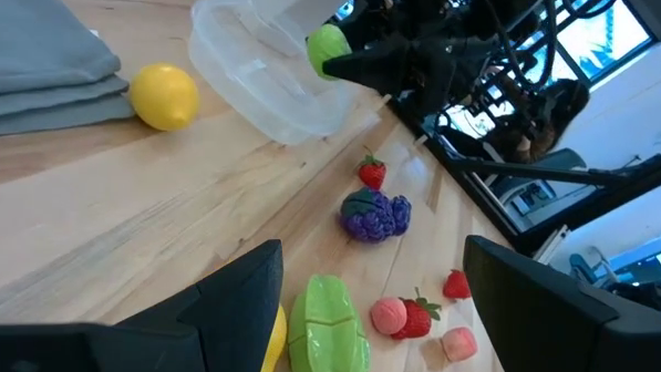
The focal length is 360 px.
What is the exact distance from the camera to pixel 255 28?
447 millimetres

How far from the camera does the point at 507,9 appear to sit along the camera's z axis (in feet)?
1.08

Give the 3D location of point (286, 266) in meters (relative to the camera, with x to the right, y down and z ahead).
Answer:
(-0.033, 0.060, 0.268)

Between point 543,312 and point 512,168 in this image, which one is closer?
point 543,312

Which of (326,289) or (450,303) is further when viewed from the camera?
(450,303)

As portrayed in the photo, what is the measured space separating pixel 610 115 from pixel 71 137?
5.17m

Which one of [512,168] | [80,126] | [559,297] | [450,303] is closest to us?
[559,297]

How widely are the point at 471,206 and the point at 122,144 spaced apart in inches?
25.60

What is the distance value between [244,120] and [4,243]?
208mm

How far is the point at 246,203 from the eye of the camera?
10.94 inches

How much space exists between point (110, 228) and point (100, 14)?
0.638 ft

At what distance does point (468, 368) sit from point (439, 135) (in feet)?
1.66

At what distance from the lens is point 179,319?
0.06m

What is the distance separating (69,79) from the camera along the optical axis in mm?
218

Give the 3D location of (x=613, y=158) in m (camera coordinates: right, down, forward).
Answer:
(3.385, -0.323, 4.159)

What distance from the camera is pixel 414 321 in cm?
29.9

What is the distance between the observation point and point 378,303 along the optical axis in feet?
0.98

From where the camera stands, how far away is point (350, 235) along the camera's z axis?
1.139ft

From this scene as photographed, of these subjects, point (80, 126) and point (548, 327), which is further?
point (80, 126)

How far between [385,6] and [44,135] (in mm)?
324

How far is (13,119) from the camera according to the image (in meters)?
0.19

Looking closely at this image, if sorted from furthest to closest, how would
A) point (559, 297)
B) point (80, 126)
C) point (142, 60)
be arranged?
point (142, 60), point (80, 126), point (559, 297)

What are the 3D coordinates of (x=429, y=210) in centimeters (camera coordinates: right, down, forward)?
(15.1, 3.8, 54.6)
